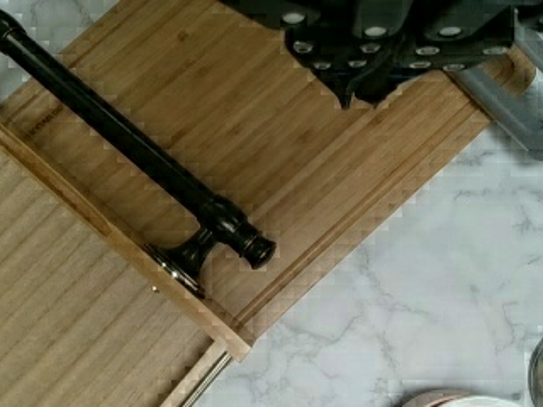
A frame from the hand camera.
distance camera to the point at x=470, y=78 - 42.7 cm
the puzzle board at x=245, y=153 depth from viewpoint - not found
